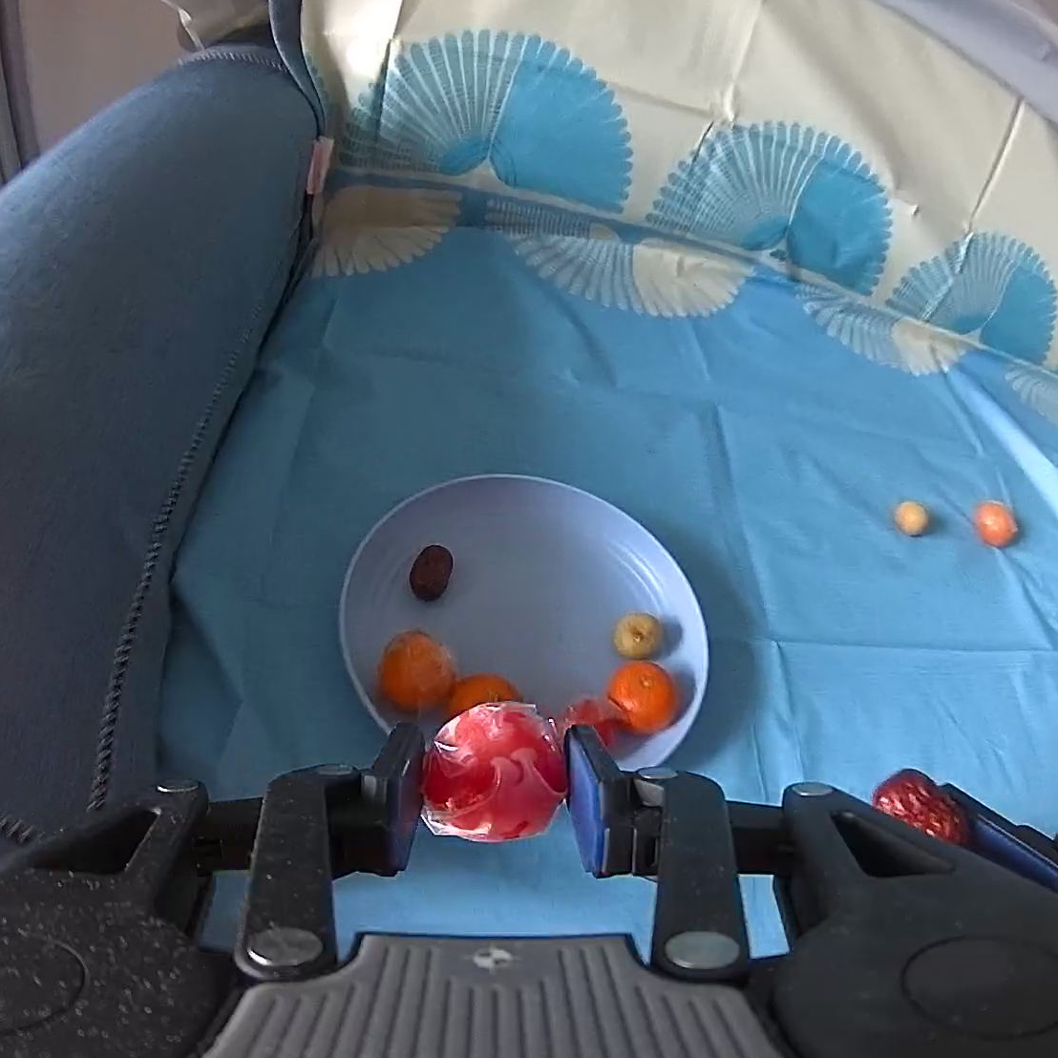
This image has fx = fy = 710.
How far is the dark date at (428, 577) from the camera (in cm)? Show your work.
Physical span ≈ 3.3 cm
Edge pixels: (421, 600), (440, 545)
Span in the image = √((440 - 421)² + (600 - 545)²) = 58 px
Distance from the camera = focal length · physical span / span in the image = 710 · 3.3 / 58 = 40.4 cm
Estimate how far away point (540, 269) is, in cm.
59.9
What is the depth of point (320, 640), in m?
0.361
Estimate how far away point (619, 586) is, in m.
0.410
